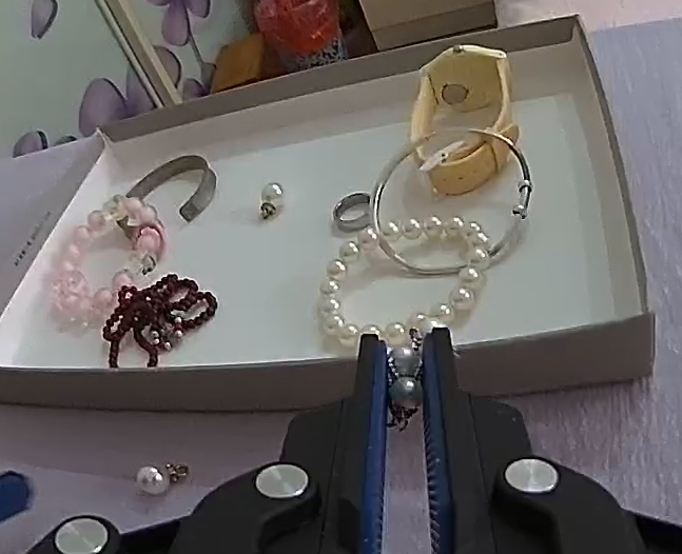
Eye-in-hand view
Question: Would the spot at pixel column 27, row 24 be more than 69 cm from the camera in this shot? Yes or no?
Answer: yes

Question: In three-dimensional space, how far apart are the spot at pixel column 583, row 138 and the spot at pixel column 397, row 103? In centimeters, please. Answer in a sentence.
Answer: The direct distance between the spot at pixel column 583, row 138 and the spot at pixel column 397, row 103 works out to 11 cm.

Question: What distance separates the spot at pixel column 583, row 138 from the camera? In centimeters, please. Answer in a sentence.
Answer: The camera is separated from the spot at pixel column 583, row 138 by 29 cm.

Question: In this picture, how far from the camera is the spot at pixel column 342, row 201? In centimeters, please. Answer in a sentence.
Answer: The estimated depth of the spot at pixel column 342, row 201 from the camera is 32 cm.

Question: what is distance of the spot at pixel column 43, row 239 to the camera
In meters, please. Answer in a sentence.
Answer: The distance between the lens and the spot at pixel column 43, row 239 is 0.38 m.

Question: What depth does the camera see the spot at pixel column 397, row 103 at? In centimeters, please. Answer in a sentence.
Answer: From the lens, the spot at pixel column 397, row 103 is about 36 cm away.

